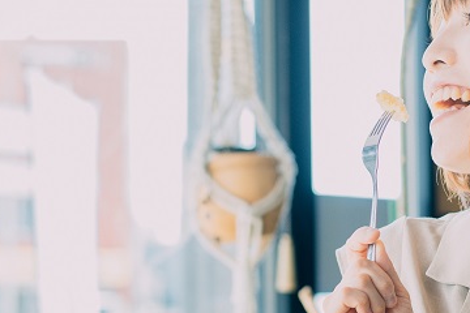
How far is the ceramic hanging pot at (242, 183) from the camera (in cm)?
209.0
